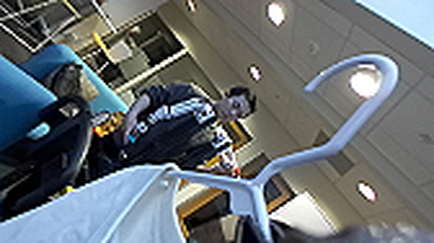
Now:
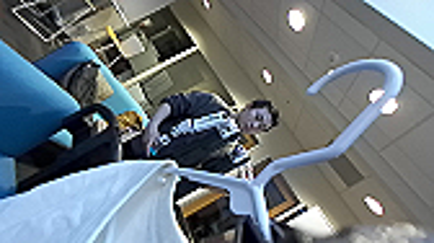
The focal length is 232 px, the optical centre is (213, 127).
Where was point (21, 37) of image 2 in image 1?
[6, 49]
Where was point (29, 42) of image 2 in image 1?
[14, 54]
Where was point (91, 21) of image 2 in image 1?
[78, 29]
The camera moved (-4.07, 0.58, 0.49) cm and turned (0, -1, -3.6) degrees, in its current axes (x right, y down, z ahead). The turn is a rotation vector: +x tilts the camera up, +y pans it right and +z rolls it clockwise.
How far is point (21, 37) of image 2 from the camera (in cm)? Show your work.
Same point in image 1: (6, 49)
Lens distortion: small
Corrected for the turn = (6, 49) rotated by (0, 1, 3.6) degrees = (18, 38)
Parallax in x = 18 - 21 = -3 px, too small to triangulate
Estimated depth ≈ 231.4 cm
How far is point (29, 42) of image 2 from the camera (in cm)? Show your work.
Same point in image 1: (14, 54)
Lens distortion: small
Corrected for the turn = (14, 54) rotated by (0, 1, 3.6) degrees = (26, 43)
Parallax in x = 26 - 29 = -3 px, too small to triangulate
Estimated depth ≈ 240.5 cm
